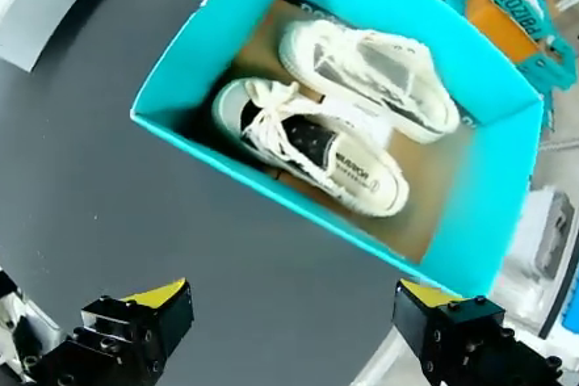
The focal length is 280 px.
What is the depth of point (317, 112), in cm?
28.3
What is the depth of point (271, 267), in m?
0.364
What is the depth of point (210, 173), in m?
0.354
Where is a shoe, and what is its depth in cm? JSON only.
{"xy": [284, 128], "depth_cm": 28.7}
